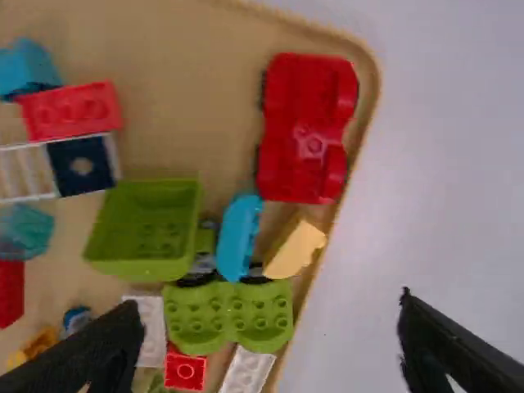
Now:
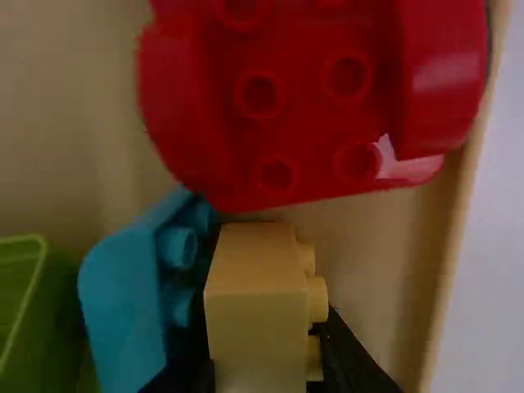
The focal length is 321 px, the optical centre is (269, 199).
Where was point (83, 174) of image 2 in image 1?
[197, 173]
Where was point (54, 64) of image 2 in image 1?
[205, 130]
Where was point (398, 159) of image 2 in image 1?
[320, 196]
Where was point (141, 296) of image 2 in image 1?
[234, 219]
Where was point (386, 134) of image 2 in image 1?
[317, 189]
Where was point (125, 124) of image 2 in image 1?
[224, 159]
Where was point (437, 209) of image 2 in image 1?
[328, 221]
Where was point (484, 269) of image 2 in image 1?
[341, 250]
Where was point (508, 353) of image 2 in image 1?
[343, 288]
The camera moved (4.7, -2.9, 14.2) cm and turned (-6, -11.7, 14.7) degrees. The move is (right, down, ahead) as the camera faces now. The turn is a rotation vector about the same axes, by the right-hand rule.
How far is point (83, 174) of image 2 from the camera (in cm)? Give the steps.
In image 1: (197, 173)
Lens distortion: small
With the camera's turn undone = (197, 173) rotated by (6, 11.7, -14.7) degrees = (254, 151)
Parallax in x = 254 - 83 = 171 px
Pixels from centre = 254 - 269 = -15 px
Depth = (focal length * move right - pixels from centre * move ahead) / parallax = (321 * 4.7 - (-15) * 14.2) / 171 = (1508.7 - (-213)) / 171 = 1721.7 / 171 = 10.1 cm
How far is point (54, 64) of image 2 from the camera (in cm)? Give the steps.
In image 1: (205, 130)
Lens distortion: small
With the camera's turn undone = (205, 130) rotated by (6, 11.7, -14.7) degrees = (250, 107)
Parallax in x = 250 - 54 = 196 px
Pixels from centre = 250 - 269 = -19 px
Depth = (focal length * move right - pixels from centre * move ahead) / parallax = (321 * 4.7 - (-19) * 14.2) / 196 = (1508.7 - (-269.8)) / 196 = 1778.5 / 196 = 9.1 cm
